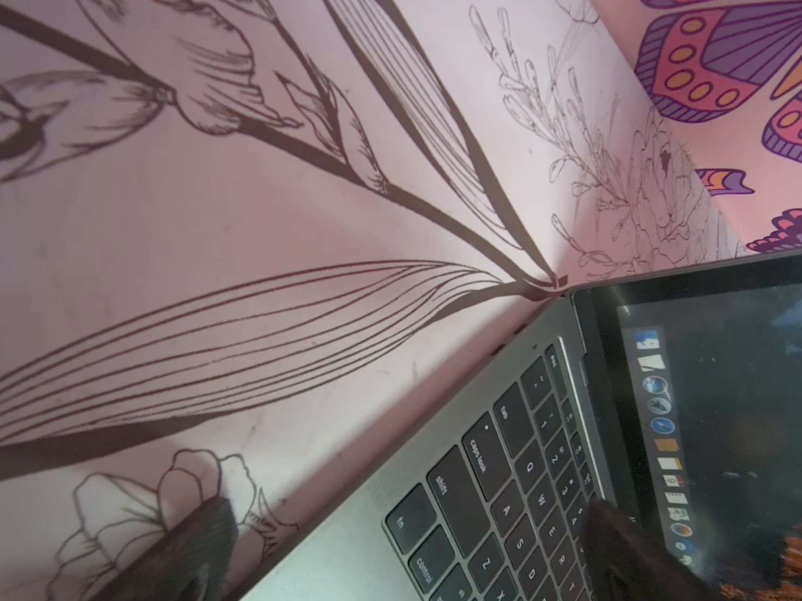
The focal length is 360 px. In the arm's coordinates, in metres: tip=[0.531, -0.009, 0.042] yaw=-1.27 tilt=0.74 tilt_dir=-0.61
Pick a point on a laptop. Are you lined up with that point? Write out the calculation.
Laptop: at (722, 396)
Going straight down, the gripper lands at: (372, 488)
Offset right in the image ≈ 0.141 m
Offset up in the image ≈ 0.015 m
Image right, in the arm's axes = (cos(yaw), sin(yaw)) = (cos(-1.27), sin(-1.27)) = (0.296, -0.955)
Image up, in the arm's axes = (-sin(yaw), cos(yaw)) = (0.955, 0.296)
Move = offset right · image right + offset up · image up = 0.141 · (0.296, -0.955) + 0.015 · (0.955, 0.296) = (0.056, -0.130) m
Target = tip + move = (0.531, -0.009) + (0.056, -0.130) = (0.587, -0.139) m
Length of the move = √(0.056² + (-0.130)²) = 0.142 m
Lined up (within 0.02 m)? 0.142 ≥ 0.02, so no
